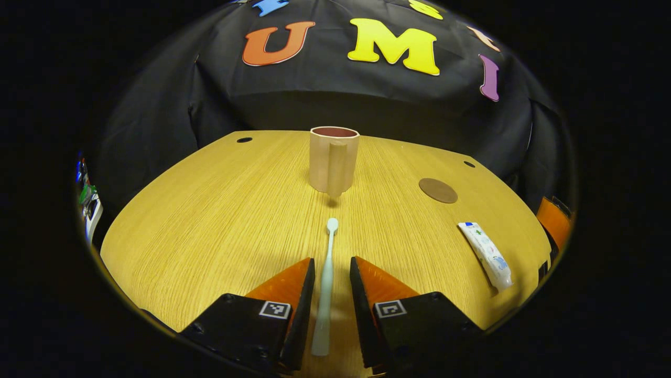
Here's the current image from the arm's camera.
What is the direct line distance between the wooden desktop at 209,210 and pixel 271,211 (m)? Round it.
0.10 m

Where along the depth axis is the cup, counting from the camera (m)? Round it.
0.19 m

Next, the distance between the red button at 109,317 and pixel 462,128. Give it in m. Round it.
no red button in view

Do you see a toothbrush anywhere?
yes

